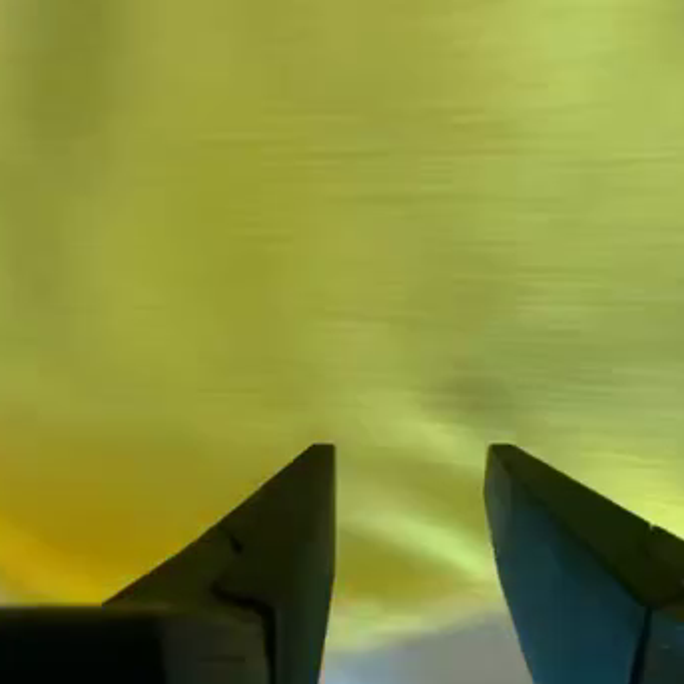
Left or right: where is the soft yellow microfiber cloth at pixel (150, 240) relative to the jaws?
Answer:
Left.
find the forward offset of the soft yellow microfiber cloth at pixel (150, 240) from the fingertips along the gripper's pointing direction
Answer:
0.6 inches.
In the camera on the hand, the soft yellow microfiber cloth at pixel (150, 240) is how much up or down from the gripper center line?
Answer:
Up: 1.5 inches.
